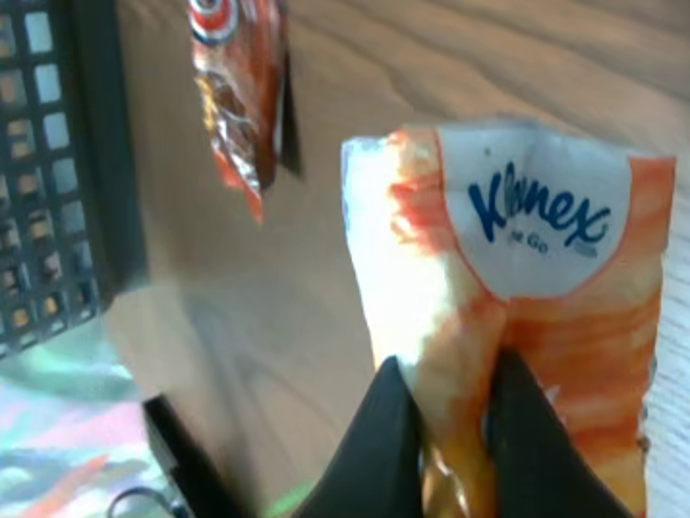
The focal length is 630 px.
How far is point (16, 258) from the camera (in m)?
0.463
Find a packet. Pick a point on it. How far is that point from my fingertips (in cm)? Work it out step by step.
Where the fingertips would meet: pixel (437, 403), depth ~ 9.5 cm
Packet: pixel (507, 213), depth ~ 8.4 cm
Ahead = object depth - fingertip depth = 8.4 - 9.5 = -1.1 cm
Right of the fingertips ~ 0.9 cm
Down from the fingertips ~ -2.9 cm
Straight-line distance = sqrt(ahead**2 + right**2 + down**2) = sqrt((-1.1)**2 + 0.9**2 + (-2.9)**2) = 3.2 cm
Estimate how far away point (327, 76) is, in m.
0.247
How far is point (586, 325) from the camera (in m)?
0.089
